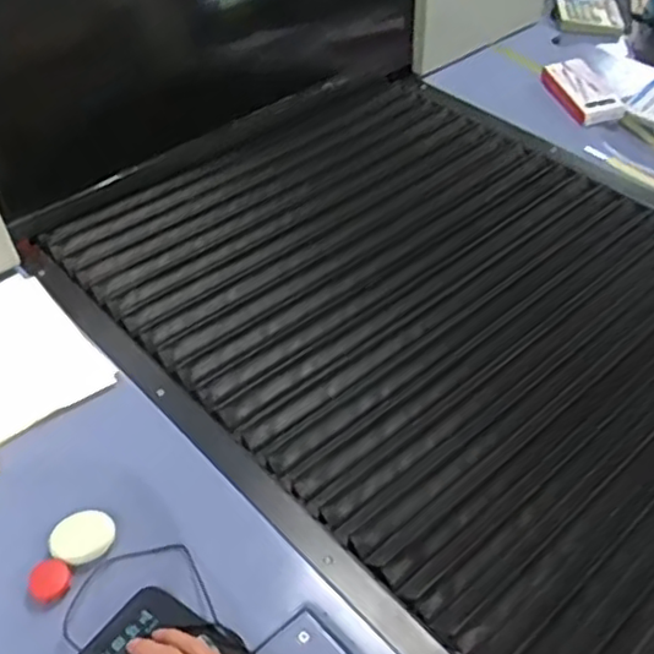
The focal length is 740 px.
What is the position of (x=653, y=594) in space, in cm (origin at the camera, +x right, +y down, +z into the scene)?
(30.6, 25.2, 70.6)

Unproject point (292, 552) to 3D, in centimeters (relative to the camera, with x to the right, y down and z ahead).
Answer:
(-3.4, 21.7, 70.4)

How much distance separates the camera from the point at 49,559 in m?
0.706

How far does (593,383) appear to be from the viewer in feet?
3.022

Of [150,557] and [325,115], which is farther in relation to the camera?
[325,115]

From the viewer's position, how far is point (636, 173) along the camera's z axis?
1.172 m

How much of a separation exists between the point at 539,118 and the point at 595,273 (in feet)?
1.150

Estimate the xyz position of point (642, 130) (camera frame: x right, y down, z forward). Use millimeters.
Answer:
(524, -327, 1275)

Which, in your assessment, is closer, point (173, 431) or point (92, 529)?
point (92, 529)

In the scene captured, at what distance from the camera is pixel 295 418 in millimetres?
857

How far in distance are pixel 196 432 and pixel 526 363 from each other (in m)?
0.432

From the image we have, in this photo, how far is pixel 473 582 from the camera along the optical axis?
69.4 cm

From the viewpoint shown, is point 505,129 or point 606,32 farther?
point 606,32

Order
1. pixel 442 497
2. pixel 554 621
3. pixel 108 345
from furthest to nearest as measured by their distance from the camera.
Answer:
pixel 108 345
pixel 442 497
pixel 554 621

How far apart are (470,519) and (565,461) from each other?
0.437ft

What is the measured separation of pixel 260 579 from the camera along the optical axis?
0.685 meters

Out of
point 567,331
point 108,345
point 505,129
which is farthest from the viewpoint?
point 505,129

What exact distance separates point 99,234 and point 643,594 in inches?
31.81

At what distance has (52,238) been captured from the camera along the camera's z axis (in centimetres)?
103.2

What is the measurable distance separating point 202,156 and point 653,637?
33.85 inches

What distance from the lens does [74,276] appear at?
0.982 metres

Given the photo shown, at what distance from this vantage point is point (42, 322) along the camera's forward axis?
906 millimetres

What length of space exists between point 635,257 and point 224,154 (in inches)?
24.38
